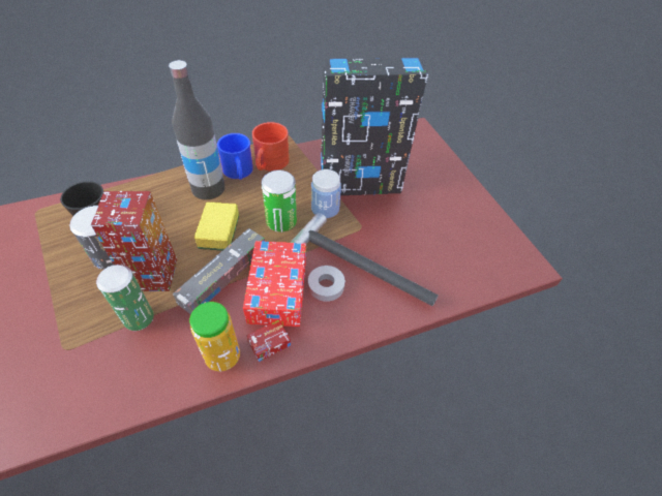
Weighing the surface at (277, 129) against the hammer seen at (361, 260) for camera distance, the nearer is the hammer seen at (361, 260).
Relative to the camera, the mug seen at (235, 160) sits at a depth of 0.981 m.
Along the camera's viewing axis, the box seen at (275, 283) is 0.785 m out.
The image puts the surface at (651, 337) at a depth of 1.810 m.
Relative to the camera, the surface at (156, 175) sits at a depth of 1.034 m.
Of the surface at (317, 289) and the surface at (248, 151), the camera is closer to the surface at (317, 289).
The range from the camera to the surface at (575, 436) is 1.547 m.
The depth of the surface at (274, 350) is 0.753 m.
